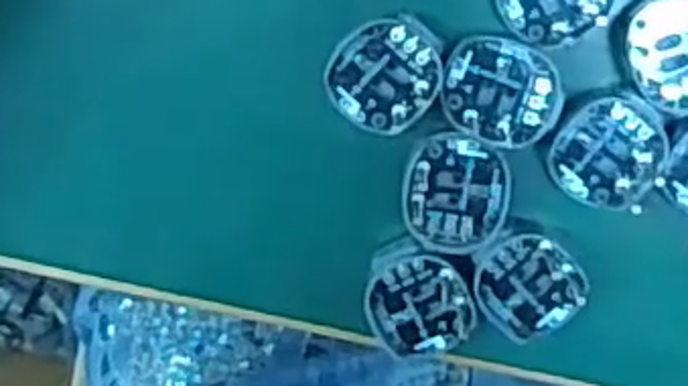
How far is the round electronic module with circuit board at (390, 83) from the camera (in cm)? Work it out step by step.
Opposite edges: (324, 73), (443, 73)
True size ≈ 2.8 cm
Apparent size = 443 − 324 = 119 px
Focal length ≈ 1140 px
Depth = focal length × true size ÷ apparent size = 1140 × 2.8 ÷ 119 = 26.8 cm
